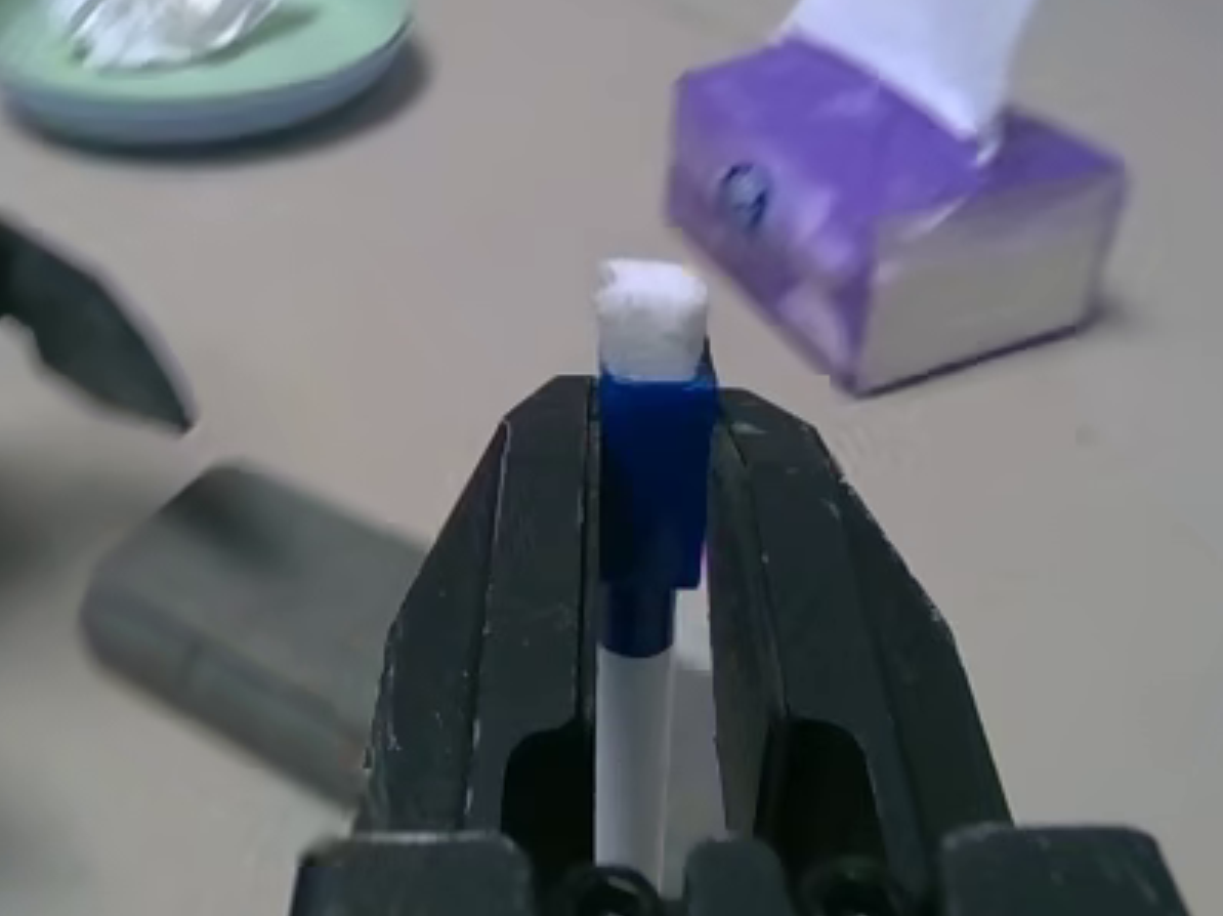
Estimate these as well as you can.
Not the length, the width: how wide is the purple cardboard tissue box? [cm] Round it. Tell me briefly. I'd say 8 cm.
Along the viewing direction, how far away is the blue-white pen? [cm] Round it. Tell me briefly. 12 cm, roughly.
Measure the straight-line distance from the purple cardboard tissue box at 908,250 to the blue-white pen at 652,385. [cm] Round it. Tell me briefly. I'd say 25 cm.
